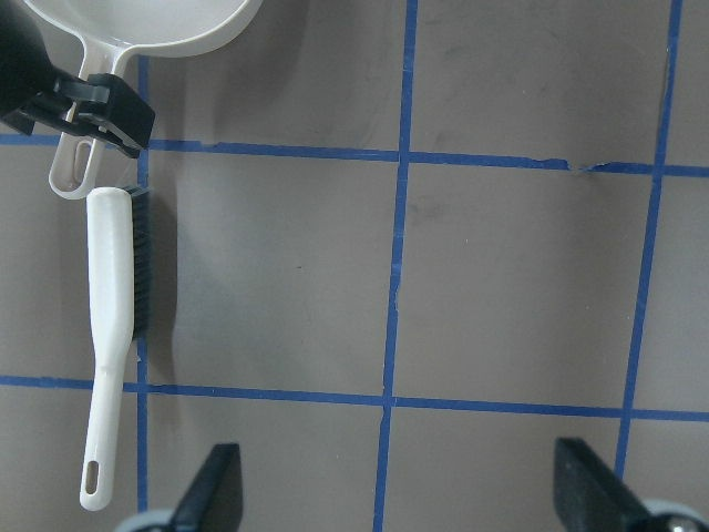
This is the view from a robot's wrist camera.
the white brush handle at (x=109, y=211) lateral displacement from the gripper axis:
22 centimeters to the left
Image vertical correction to aim the fingers at the white brush handle at (x=109, y=211):
Up
